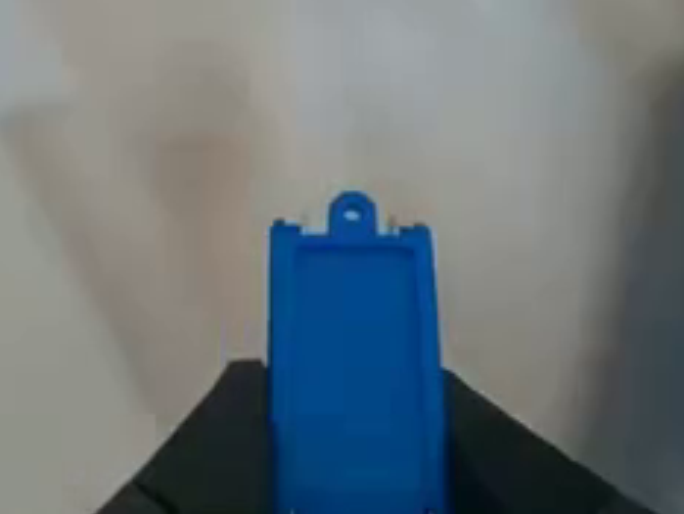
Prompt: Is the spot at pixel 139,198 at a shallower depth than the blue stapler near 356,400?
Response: Nope

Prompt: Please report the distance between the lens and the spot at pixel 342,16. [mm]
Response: The spot at pixel 342,16 sits about 222 millimetres away.

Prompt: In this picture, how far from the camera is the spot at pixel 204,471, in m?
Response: Estimated at 0.077 metres.

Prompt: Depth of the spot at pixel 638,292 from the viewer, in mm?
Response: Around 232 millimetres.

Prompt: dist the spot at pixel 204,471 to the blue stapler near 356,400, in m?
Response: Best guess: 0.018 metres.

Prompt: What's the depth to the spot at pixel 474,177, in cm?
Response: 22.7 centimetres.

